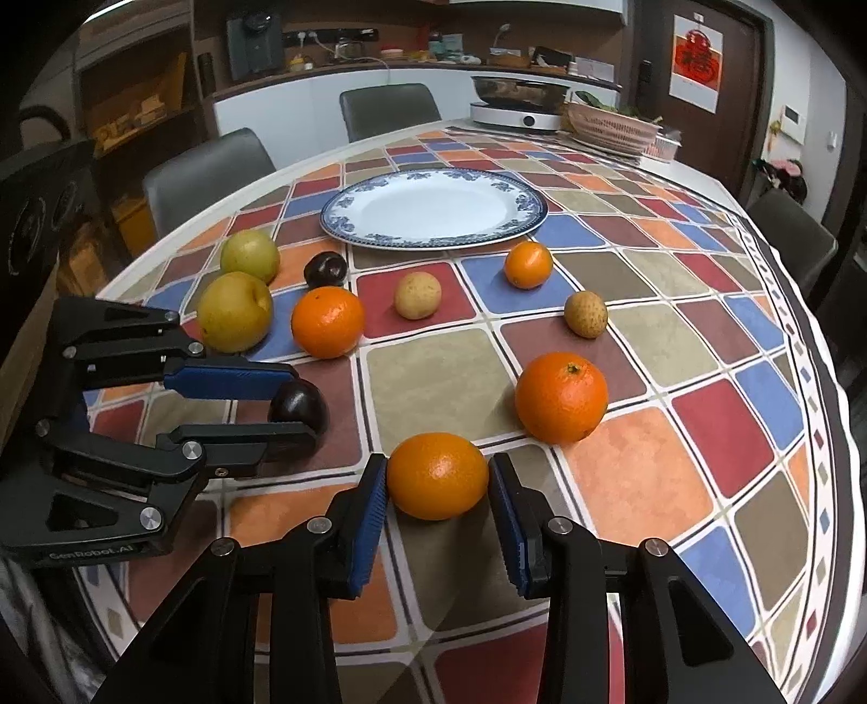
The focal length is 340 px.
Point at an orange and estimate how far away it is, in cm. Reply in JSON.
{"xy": [438, 473], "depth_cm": 10.4}
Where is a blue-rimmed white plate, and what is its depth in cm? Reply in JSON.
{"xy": [426, 208], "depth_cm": 29.5}
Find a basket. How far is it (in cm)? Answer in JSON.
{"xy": [609, 130], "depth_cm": 50.8}
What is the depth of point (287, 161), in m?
0.90
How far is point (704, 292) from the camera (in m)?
0.22
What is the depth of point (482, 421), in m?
0.15
